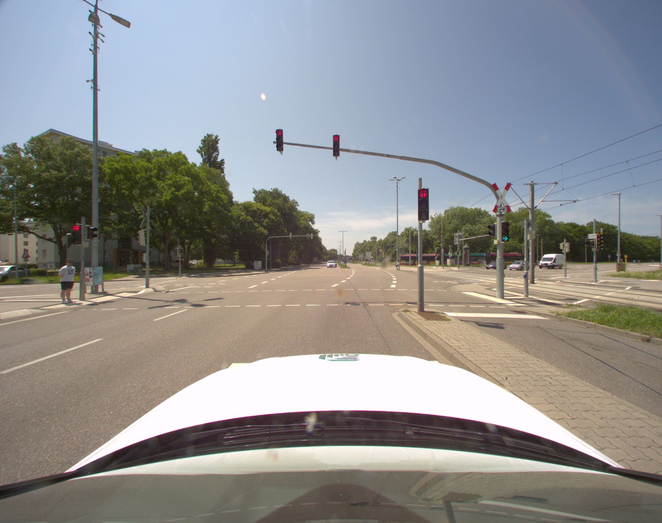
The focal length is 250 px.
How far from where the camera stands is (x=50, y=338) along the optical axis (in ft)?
16.8

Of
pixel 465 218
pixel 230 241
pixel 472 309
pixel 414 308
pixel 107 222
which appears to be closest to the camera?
pixel 414 308

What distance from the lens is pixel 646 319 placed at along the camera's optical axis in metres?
5.69

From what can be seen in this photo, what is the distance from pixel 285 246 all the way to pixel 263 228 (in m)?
22.1

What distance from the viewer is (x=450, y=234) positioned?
77910 millimetres

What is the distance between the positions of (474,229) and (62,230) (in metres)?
87.6

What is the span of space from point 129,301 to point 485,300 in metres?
14.2

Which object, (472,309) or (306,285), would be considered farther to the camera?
(306,285)

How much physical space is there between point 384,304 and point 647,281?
76.1 feet

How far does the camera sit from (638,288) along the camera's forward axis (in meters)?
14.1

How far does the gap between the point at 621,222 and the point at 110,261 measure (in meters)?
76.6

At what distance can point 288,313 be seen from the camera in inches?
277

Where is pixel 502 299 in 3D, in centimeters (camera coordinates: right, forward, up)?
(671, 998, -156)

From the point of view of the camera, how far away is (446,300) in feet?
30.9

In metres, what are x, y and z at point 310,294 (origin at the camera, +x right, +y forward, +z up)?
(-1.12, 10.97, -1.50)

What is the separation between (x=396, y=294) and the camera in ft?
36.1

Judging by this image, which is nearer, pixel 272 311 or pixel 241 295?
pixel 272 311

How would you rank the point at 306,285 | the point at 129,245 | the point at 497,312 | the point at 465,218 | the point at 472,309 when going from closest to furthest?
the point at 497,312
the point at 472,309
the point at 306,285
the point at 129,245
the point at 465,218

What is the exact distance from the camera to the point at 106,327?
19.7 ft

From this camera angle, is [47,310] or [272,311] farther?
[47,310]

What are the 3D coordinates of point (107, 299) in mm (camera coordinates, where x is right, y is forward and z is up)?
(-9872, 10715, -1689)

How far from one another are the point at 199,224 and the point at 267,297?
34292mm

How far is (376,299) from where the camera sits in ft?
30.8
